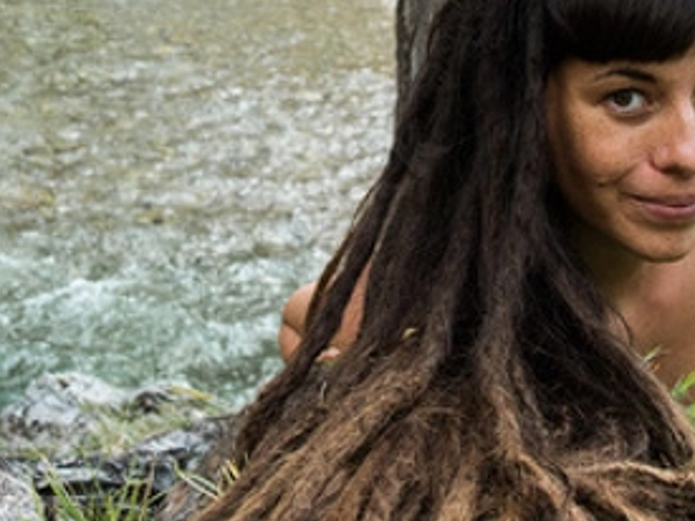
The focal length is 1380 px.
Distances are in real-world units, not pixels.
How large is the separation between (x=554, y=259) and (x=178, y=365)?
4.33m

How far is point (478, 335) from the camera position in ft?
6.09

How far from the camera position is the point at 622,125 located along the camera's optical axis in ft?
6.61

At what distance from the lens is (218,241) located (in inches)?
298

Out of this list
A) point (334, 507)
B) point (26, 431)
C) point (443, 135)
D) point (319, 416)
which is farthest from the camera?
point (26, 431)

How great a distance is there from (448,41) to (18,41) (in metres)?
9.64

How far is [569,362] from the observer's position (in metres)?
1.86

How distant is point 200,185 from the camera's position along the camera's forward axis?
8403mm

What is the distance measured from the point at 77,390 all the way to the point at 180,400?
0.42 m

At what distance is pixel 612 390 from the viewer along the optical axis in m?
1.81

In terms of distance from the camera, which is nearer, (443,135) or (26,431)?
(443,135)

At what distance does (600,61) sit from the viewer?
1989mm

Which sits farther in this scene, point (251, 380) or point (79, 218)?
point (79, 218)

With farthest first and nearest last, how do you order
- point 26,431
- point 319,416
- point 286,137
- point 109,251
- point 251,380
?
point 286,137, point 109,251, point 251,380, point 26,431, point 319,416

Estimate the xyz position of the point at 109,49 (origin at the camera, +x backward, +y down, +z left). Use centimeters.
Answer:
(-1144, -175, 197)

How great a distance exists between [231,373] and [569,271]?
4.22 meters

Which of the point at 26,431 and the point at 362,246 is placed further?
the point at 26,431

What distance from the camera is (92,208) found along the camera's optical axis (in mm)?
7846

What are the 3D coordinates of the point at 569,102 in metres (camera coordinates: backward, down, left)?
(-2.03, -0.23, -0.32)

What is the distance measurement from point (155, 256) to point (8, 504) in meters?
5.09

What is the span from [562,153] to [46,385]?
3352 mm

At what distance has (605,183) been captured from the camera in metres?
2.04

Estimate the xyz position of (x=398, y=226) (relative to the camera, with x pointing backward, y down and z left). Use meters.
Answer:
(-2.11, -0.05, -0.08)
